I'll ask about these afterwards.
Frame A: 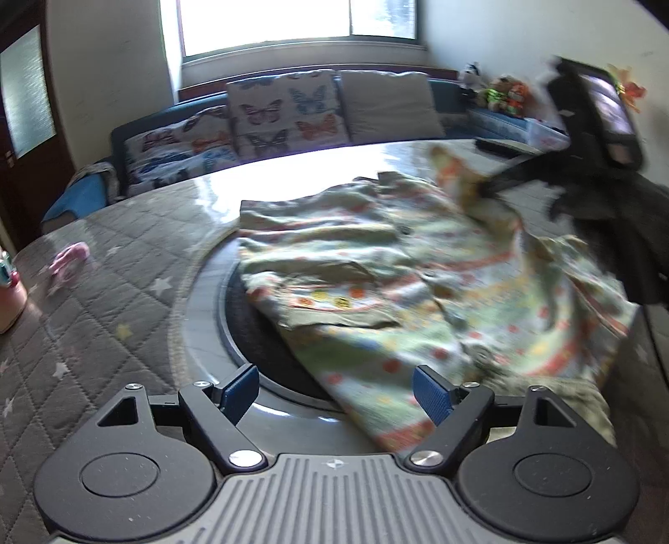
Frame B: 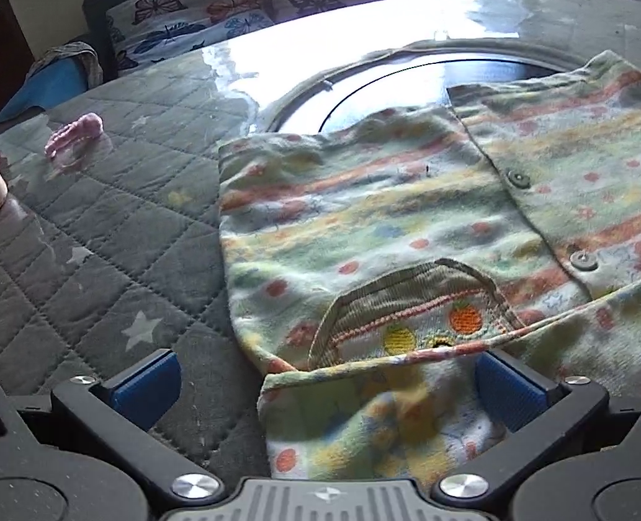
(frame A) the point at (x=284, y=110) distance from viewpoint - 1.440 metres.
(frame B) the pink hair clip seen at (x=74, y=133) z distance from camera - 0.391 metres.
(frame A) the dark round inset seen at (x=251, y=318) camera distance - 0.233 metres.
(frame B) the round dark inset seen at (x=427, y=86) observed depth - 0.340 metres.
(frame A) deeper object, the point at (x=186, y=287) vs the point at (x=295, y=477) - The point at (x=186, y=287).
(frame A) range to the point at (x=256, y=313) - 0.238 metres.
